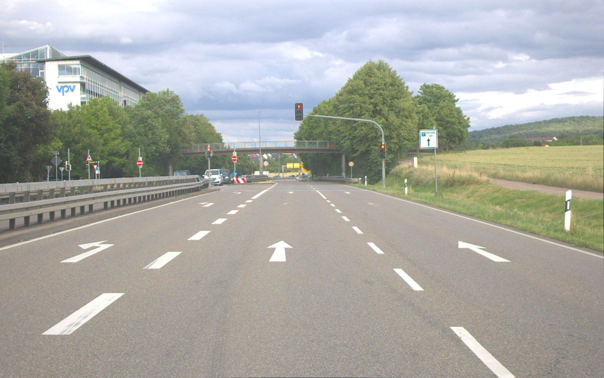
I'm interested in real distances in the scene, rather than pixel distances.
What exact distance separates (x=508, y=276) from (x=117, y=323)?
6634 mm

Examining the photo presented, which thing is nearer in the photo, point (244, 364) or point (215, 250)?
point (244, 364)

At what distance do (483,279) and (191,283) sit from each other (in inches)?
157

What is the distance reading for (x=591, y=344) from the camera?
9283 millimetres

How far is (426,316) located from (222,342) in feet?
8.28

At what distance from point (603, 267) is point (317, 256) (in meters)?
4.64

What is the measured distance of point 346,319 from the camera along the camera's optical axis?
10825mm

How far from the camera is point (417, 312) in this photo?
1118 cm

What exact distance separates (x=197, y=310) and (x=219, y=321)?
1.04 meters

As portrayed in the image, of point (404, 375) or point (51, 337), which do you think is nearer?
point (404, 375)

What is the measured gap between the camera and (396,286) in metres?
13.7

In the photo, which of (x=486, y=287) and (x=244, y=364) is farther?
(x=486, y=287)

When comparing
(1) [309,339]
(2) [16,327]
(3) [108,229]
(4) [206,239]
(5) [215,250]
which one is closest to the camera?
(1) [309,339]

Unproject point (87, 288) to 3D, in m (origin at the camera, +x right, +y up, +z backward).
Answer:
(-2.64, -1.27, -13.40)

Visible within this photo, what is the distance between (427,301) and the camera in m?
12.3

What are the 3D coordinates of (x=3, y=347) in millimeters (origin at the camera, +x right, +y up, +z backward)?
(-2502, -1364, -9103)

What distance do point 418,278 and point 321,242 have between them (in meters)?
6.91

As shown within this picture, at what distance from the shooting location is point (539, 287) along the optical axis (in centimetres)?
1361

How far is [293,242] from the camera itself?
21443mm

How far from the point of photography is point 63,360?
8.47 metres

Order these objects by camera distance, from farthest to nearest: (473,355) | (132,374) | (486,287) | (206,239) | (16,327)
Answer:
1. (206,239)
2. (486,287)
3. (16,327)
4. (473,355)
5. (132,374)

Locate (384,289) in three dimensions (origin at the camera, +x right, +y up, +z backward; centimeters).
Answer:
(105, -128, -1338)

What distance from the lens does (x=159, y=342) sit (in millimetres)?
9189
